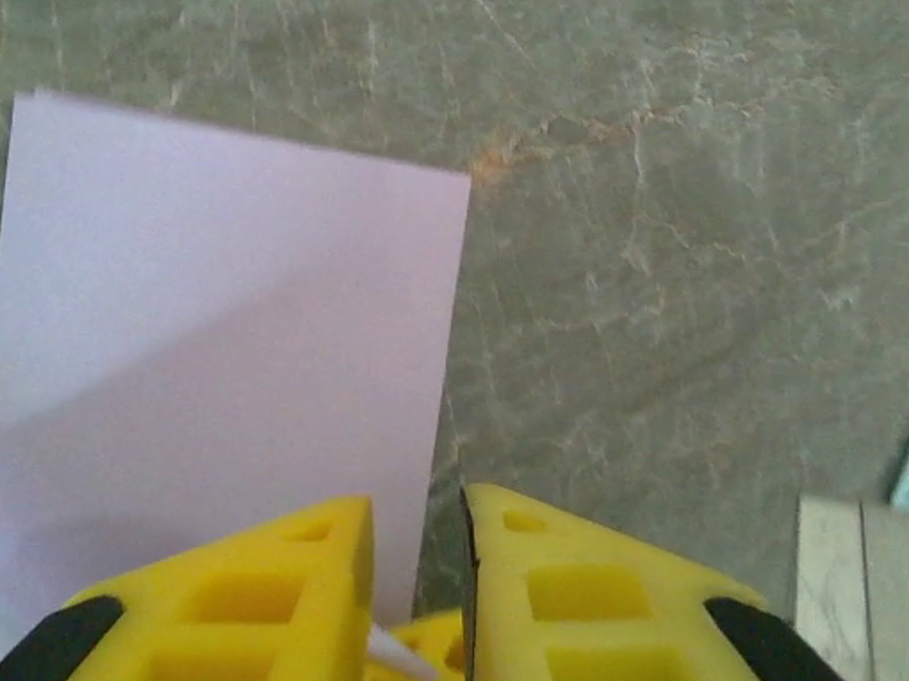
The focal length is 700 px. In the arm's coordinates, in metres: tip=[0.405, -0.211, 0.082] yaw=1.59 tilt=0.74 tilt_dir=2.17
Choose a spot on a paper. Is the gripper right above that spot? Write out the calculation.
Paper: at (225, 302)
Where the gripper would land: (227, 412)
Error right in the picture: about 0.000 m
Error up in the picture: about 0.024 m
Picture right, in the arm's axes = (cos(yaw), sin(yaw)) = (cos(1.59), sin(1.59)) = (-0.019, 1.000)
Picture up, in the arm's axes = (-sin(yaw), cos(yaw)) = (-1.000, -0.019)
Move = error right * picture right + error up * picture up = 0.000 * (-0.019, 1.000) + 0.024 * (-1.000, -0.019) = (-0.024, 0.000) m
Target = tip + move = (0.405, -0.211) + (-0.024, 0.000) = (0.381, -0.211) m
Distance to move = sqrt((-0.024)^2 + 0.000^2) = 0.024 m
Lined up (within 0.02 m)? 0.024 >= 0.02, so no
